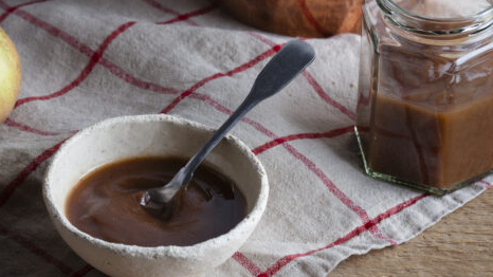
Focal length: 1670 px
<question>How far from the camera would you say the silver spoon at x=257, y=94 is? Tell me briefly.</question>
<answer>Roughly 81.6 cm from the viewpoint.</answer>
